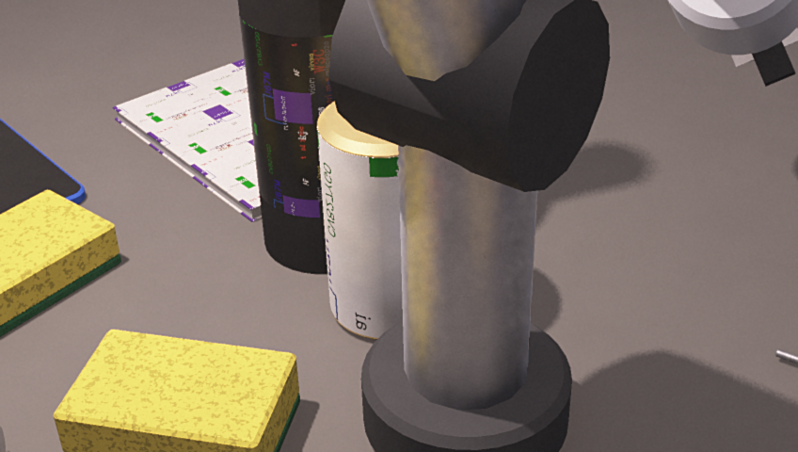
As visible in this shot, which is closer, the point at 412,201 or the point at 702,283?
the point at 412,201

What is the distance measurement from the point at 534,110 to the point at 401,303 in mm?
201

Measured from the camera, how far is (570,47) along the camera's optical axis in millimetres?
425

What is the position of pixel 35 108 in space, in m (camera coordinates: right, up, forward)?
(-0.265, 0.085, 0.835)

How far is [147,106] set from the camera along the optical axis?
81.2 centimetres

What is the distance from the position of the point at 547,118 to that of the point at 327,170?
0.539 ft

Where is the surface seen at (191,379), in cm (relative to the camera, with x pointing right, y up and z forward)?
(-9.9, -7.3, 54.5)

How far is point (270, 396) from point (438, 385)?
80 millimetres

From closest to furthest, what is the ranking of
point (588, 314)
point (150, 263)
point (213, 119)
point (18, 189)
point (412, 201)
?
1. point (412, 201)
2. point (588, 314)
3. point (150, 263)
4. point (18, 189)
5. point (213, 119)

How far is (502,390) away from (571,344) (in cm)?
10.1

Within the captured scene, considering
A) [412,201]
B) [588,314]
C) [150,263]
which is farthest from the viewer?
[150,263]

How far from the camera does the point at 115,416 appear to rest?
1.724ft

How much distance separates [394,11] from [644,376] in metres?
0.27

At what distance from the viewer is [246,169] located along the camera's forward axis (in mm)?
740

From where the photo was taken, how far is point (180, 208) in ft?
2.37

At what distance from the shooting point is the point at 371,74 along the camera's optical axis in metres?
0.44

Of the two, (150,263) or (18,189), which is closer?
(150,263)

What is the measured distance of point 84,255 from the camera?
2.133 ft

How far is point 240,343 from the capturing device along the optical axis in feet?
2.02

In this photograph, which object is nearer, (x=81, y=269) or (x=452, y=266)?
(x=452, y=266)

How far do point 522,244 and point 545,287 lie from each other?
17.4cm

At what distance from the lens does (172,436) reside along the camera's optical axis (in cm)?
51.7

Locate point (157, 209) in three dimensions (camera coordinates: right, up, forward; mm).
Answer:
(-152, 10, 723)
